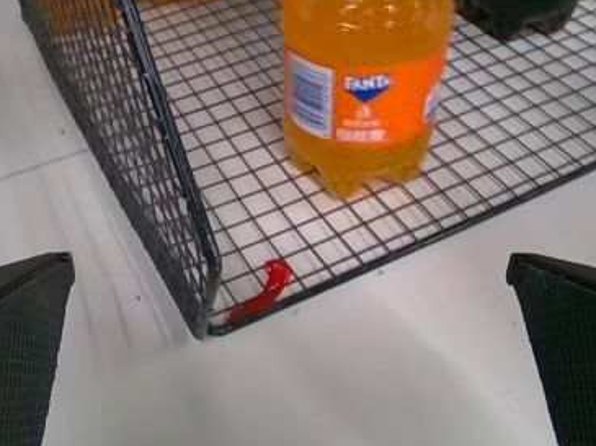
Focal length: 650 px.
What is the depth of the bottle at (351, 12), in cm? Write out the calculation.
Actual span ≈ 5.8 cm
Endpoints: (282, 13), (452, 11)
Span in the image = √((452 − 282)² + (13 − 11)²) = 170 px
Distance from the camera = focal length × actual span / span in the image = 650 × 5.8 / 170 = 22.2 cm
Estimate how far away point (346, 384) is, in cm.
22.0
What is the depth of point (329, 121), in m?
0.24
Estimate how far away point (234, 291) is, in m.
0.25
